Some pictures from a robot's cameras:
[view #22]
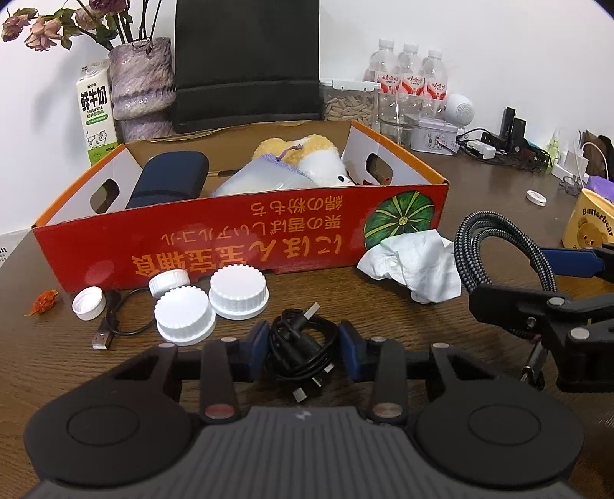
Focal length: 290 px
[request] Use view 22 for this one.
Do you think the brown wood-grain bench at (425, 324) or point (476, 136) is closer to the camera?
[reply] the brown wood-grain bench at (425, 324)
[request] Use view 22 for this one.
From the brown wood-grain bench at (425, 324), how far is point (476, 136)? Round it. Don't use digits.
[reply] sixty-seven centimetres
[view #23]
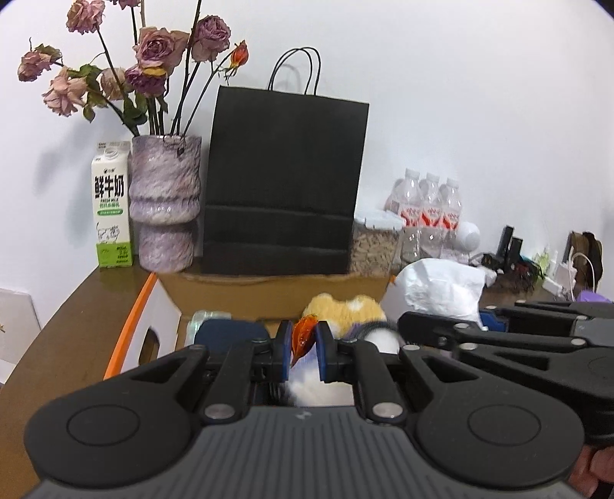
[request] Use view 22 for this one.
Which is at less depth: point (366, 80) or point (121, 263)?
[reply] point (121, 263)
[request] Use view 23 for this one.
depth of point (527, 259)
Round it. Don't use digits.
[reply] seventy-three centimetres
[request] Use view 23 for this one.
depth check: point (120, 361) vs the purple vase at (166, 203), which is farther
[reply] the purple vase at (166, 203)
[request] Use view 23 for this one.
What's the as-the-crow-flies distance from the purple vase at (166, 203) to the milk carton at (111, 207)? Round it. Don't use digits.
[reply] twelve centimetres
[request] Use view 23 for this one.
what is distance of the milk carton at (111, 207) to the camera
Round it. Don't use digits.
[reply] forty-two centimetres
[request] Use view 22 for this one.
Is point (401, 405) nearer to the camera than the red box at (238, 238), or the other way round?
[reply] point (401, 405)
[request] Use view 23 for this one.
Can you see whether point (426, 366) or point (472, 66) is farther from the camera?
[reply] point (472, 66)
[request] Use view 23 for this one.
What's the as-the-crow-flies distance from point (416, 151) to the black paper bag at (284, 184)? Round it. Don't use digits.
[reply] thirty-four centimetres
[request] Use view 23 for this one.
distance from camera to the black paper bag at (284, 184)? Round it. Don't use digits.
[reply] forty-six centimetres
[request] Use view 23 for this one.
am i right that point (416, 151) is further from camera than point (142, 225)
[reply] yes
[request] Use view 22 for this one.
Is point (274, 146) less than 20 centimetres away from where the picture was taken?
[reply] no
